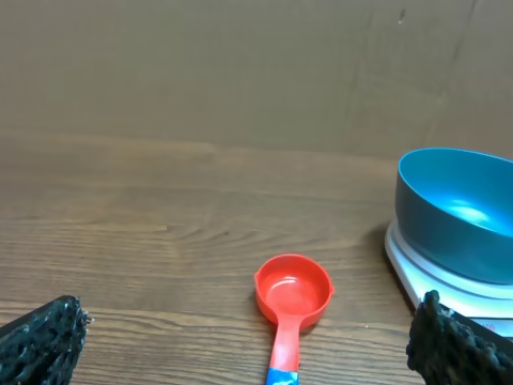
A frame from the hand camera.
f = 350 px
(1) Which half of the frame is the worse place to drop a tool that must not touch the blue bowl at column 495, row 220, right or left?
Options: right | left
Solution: right
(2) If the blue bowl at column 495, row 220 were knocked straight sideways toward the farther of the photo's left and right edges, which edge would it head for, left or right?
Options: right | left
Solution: left
